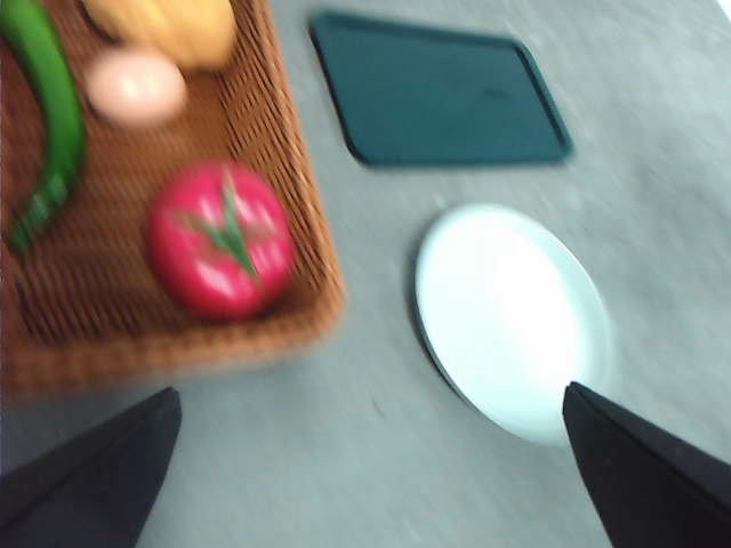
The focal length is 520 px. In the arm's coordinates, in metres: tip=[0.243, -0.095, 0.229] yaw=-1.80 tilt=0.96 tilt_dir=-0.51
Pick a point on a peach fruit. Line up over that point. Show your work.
Peach fruit: at (136, 86)
Going straight down, the gripper lands at: (239, 513)
Error right in the image ≈ -0.103 m
Error up in the image ≈ 0.230 m
Image right, in the arm's axes = (cos(yaw), sin(yaw)) = (cos(-1.80), sin(-1.80)) = (-0.227, -0.974)
Image up, in the arm's axes = (-sin(yaw), cos(yaw)) = (0.974, -0.227)
Move = error right × image right + error up × image up = -0.103 × (-0.227, -0.974) + 0.230 × (0.974, -0.227) = (0.247, 0.048) m
Target = tip + move = (0.243, -0.095) + (0.247, 0.048) = (0.490, -0.047) m
Distance to move = √(0.247² + 0.048²) = 0.252 m
Already lined up (within 0.02 m)? 0.252 ≥ 0.02, so no
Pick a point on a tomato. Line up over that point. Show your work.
Tomato: at (218, 236)
Going straight down, the gripper lands at: (239, 513)
Error right in the image ≈ -0.040 m
Error up in the image ≈ 0.122 m
Image right, in the arm's axes = (cos(yaw), sin(yaw)) = (cos(-1.80), sin(-1.80)) = (-0.227, -0.974)
Image up, in the arm's axes = (-sin(yaw), cos(yaw)) = (0.974, -0.227)
Move = error right × image right + error up × image up = -0.040 × (-0.227, -0.974) + 0.122 × (0.974, -0.227) = (0.128, 0.011) m
Target = tip + move = (0.243, -0.095) + (0.128, 0.011) = (0.371, -0.084) m
Distance to move = √(0.128² + 0.011²) = 0.128 m
Already lined up (within 0.02 m)? 0.128 ≥ 0.02, so no
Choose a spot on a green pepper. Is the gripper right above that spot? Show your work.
Green pepper: at (51, 127)
Going straight down, the gripper lands at: (239, 513)
Error right in the image ≈ -0.140 m
Error up in the image ≈ 0.191 m
Image right, in the arm's axes = (cos(yaw), sin(yaw)) = (cos(-1.80), sin(-1.80)) = (-0.227, -0.974)
Image up, in the arm's axes = (-sin(yaw), cos(yaw)) = (0.974, -0.227)
Move = error right × image right + error up × image up = -0.140 × (-0.227, -0.974) + 0.191 × (0.974, -0.227) = (0.218, 0.093) m
Target = tip + move = (0.243, -0.095) + (0.218, 0.093) = (0.461, -0.002) m
Distance to move = √(0.218² + 0.093²) = 0.237 m
Lined up (within 0.02 m)? 0.237 ≥ 0.02, so no
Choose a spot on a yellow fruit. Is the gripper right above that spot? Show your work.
Yellow fruit: at (166, 26)
Going straight down, the gripper lands at: (239, 513)
Error right in the image ≈ -0.094 m
Error up in the image ≈ 0.272 m
Image right, in the arm's axes = (cos(yaw), sin(yaw)) = (cos(-1.80), sin(-1.80)) = (-0.227, -0.974)
Image up, in the arm's axes = (-sin(yaw), cos(yaw)) = (0.974, -0.227)
Move = error right × image right + error up × image up = -0.094 × (-0.227, -0.974) + 0.272 × (0.974, -0.227) = (0.286, 0.030) m
Target = tip + move = (0.243, -0.095) + (0.286, 0.030) = (0.529, -0.065) m
Distance to move = √(0.286² + 0.030²) = 0.288 m
Lined up (within 0.02 m)? 0.288 ≥ 0.02, so no
